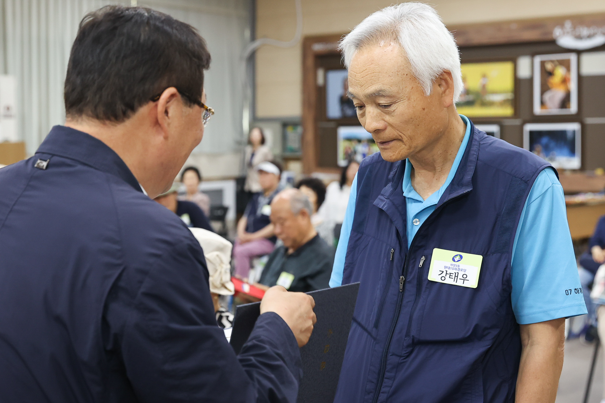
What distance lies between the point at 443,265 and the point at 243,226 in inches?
245

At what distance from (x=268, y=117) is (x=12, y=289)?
35.0ft

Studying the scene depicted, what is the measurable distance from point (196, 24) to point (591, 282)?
7264 millimetres

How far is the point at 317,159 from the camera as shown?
11.0 metres

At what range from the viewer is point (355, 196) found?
1682 millimetres

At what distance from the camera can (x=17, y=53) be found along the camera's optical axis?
8900 mm

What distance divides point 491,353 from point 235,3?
1068 centimetres

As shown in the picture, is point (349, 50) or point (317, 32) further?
point (317, 32)

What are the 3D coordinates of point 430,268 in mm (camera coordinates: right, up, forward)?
(257, -134, 1448)

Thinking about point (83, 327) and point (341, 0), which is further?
point (341, 0)

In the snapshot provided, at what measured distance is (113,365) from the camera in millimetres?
900

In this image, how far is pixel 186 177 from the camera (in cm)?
792

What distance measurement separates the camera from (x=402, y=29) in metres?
1.44

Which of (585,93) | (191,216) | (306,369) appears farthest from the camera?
(585,93)

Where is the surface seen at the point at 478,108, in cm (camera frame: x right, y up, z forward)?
(233, 123, 954)

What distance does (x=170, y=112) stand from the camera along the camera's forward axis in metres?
1.02

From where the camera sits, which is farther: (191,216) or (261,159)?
(261,159)

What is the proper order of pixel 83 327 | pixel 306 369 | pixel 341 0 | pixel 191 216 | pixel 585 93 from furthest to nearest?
1. pixel 341 0
2. pixel 585 93
3. pixel 191 216
4. pixel 306 369
5. pixel 83 327

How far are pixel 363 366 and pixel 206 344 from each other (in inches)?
25.7

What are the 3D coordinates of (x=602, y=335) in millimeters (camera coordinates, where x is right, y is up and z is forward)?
(1746, -781, 4262)

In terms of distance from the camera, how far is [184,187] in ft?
26.3

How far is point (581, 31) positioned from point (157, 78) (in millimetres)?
8673

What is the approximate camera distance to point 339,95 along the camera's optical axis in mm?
10642
